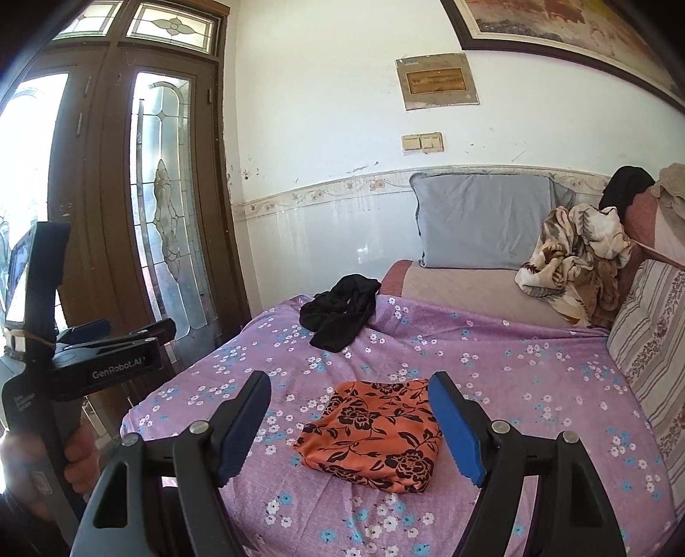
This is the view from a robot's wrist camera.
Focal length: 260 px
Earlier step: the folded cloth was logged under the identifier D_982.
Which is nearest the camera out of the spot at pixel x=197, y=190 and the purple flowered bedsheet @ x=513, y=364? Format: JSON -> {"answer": "purple flowered bedsheet @ x=513, y=364"}
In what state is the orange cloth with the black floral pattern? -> Folded
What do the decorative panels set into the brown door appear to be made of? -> The decorative panels appear to be made of glass.
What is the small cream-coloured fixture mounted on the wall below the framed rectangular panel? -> A light switch
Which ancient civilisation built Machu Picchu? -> The Inca civilisation
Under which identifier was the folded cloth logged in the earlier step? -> D_982
